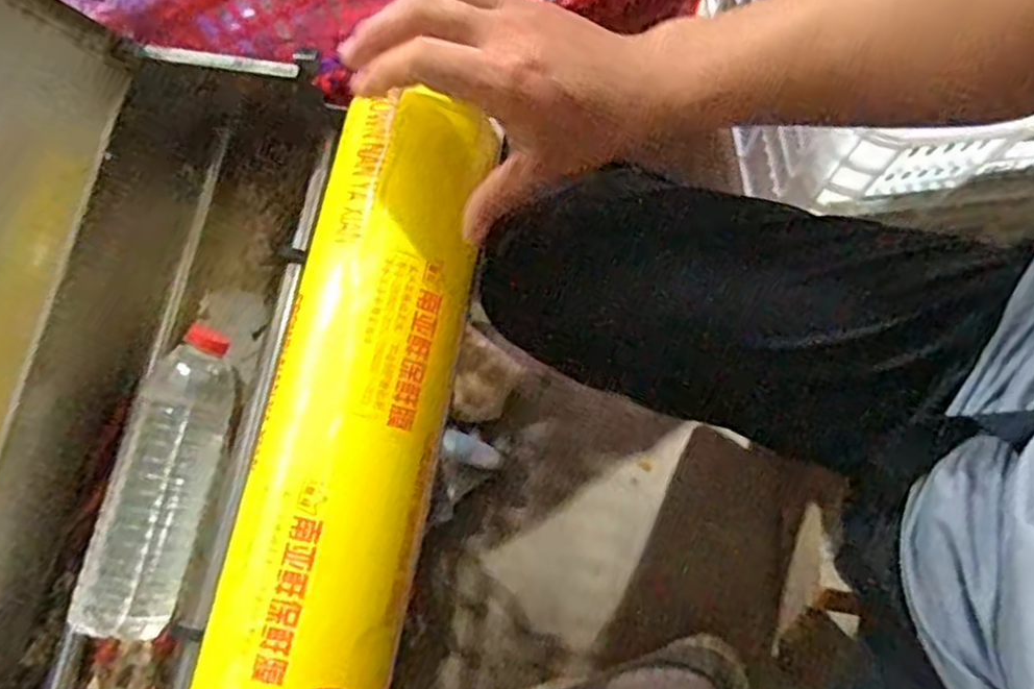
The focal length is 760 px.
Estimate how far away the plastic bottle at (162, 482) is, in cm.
53.7
